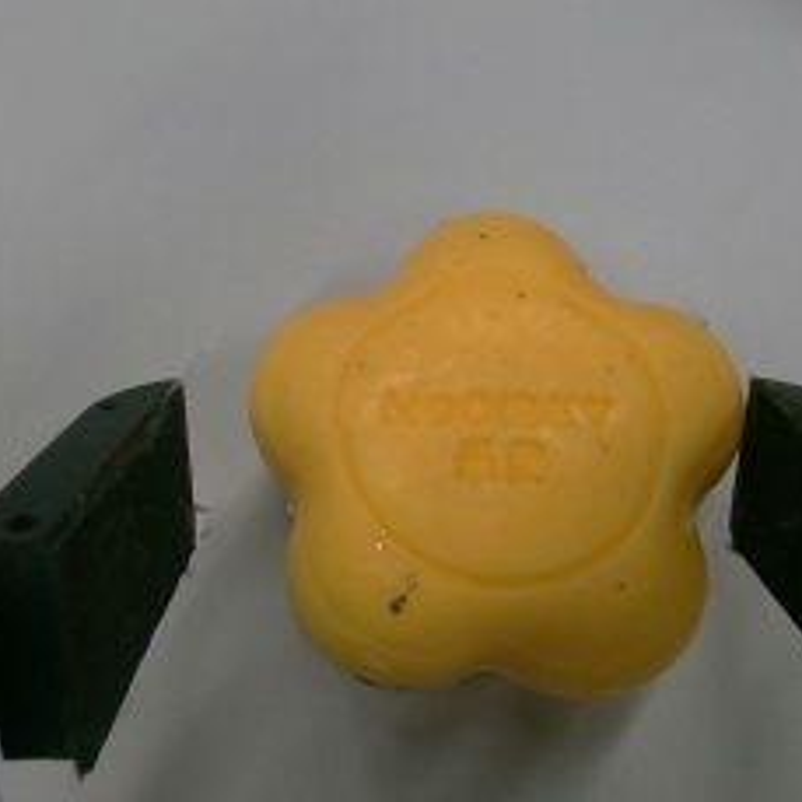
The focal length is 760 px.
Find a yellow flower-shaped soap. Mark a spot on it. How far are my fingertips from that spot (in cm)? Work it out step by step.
Where the fingertips would meet: pixel (446, 432), depth: about 11.4 cm
Yellow flower-shaped soap: pixel (499, 411), depth: about 9.1 cm
Ahead = object depth - fingertip depth = 9.1 - 11.4 = -2.3 cm
Right of the fingertips: about 0.4 cm
Down from the fingertips: about -0.4 cm
Total distance = sqrt(ahead^2 + right^2 + down^2) = sqrt((-2.3)^2 + 0.4^2 + (-0.4)^2) = 2.4 cm
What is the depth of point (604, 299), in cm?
9.9
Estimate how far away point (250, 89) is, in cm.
15.2
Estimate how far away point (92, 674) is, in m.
0.069
